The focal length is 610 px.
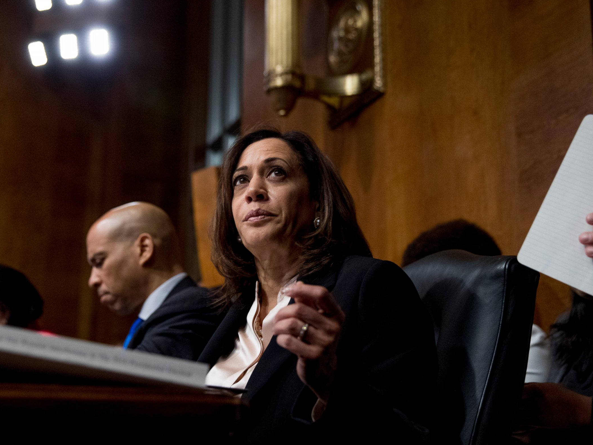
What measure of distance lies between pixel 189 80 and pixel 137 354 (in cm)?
614

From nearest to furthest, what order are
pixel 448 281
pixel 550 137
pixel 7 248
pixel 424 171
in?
1. pixel 448 281
2. pixel 550 137
3. pixel 424 171
4. pixel 7 248

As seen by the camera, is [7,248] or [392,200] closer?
[392,200]

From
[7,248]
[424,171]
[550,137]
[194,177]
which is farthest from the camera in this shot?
[7,248]

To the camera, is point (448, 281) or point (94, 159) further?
point (94, 159)

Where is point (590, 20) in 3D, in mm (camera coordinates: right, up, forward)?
(848, 583, 1787)

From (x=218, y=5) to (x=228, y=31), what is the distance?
1.22 ft

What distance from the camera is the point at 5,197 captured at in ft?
17.8

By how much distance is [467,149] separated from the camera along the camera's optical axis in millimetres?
2289

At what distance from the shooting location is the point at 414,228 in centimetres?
256

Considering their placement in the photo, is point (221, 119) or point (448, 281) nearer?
point (448, 281)

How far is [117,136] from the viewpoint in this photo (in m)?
6.08

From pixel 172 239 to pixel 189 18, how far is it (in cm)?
439

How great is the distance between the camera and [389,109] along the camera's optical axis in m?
2.78

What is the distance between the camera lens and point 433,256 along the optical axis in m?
1.47

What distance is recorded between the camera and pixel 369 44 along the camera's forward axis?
9.54ft

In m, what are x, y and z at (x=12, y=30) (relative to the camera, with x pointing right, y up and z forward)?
(-2.67, 1.80, 5.70)

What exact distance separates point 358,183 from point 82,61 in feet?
13.3

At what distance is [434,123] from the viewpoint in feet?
8.17

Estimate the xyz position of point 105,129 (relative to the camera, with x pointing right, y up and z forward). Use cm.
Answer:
(-194, 94, 620)

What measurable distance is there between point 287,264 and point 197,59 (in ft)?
17.1

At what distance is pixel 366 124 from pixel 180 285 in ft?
3.83

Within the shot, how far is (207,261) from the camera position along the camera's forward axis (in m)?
3.24
